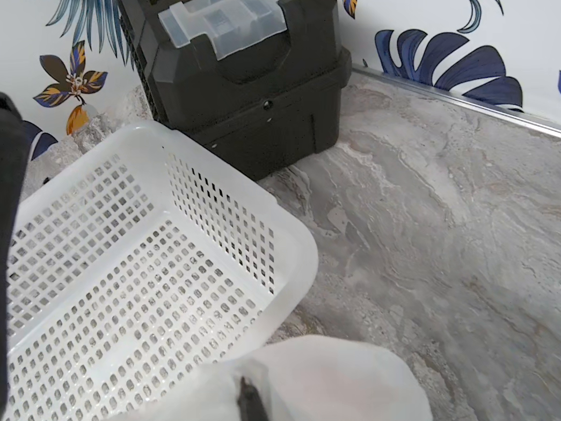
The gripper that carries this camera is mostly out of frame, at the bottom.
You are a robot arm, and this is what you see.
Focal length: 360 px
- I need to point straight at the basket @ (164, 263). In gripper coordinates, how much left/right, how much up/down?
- left: 0.083 meters and down: 0.147 meters
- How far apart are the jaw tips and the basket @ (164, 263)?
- 0.315 meters
